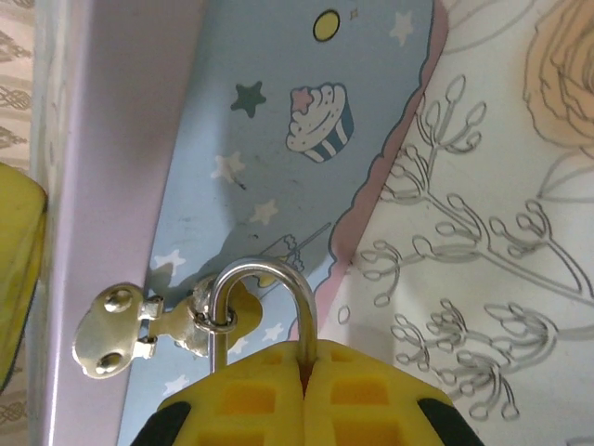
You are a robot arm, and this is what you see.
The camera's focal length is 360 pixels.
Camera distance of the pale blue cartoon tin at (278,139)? 7.2 centimeters
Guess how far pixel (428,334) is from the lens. 8.8 centimeters
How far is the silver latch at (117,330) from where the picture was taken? 7.4 centimeters
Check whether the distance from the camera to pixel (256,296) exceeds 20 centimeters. no
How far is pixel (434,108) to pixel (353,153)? 2.5 centimeters
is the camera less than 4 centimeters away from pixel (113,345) no
